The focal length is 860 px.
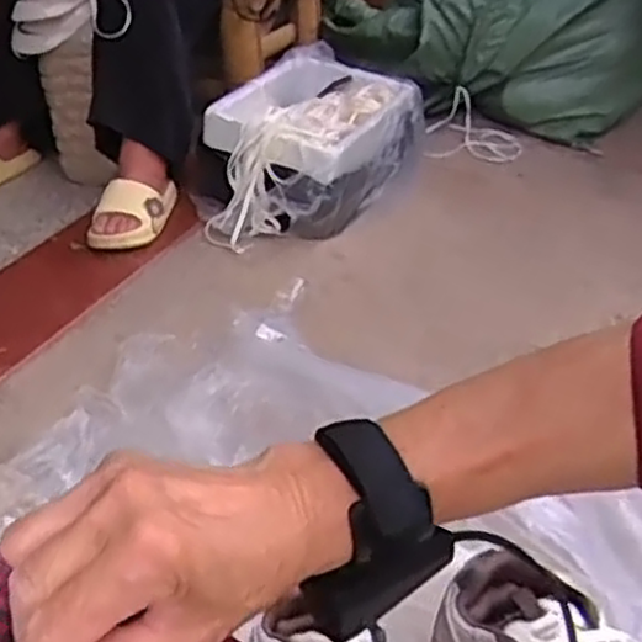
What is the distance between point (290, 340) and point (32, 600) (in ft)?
2.804

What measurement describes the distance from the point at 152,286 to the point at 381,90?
22.04 inches

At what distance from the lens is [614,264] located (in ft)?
4.632

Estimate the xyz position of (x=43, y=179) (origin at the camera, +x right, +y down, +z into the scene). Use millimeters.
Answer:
(-522, -265, 1562)

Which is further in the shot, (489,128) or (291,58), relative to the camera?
(489,128)

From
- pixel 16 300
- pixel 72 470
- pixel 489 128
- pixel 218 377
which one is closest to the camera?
pixel 72 470

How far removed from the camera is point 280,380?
1.062 metres

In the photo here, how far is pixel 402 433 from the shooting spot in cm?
39.1

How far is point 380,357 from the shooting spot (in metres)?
1.187

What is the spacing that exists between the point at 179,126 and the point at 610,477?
1.203 meters

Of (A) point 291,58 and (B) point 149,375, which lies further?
(A) point 291,58

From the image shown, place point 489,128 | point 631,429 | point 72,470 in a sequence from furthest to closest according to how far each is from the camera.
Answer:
point 489,128 → point 72,470 → point 631,429

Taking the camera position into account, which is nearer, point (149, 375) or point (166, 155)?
point (149, 375)

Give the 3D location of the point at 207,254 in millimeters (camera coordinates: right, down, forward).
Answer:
(-177, -104, 1329)

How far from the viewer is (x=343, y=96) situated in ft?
4.842

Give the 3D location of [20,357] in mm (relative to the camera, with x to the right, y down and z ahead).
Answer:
(-395, 50, 1111)

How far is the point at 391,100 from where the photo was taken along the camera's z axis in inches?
58.34

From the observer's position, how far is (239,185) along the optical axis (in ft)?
4.490

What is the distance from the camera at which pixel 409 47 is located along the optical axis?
1.681 meters

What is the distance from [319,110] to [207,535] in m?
1.219

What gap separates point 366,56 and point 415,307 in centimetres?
69.3

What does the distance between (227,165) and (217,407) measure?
0.482 m

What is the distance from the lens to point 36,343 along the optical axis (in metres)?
1.138
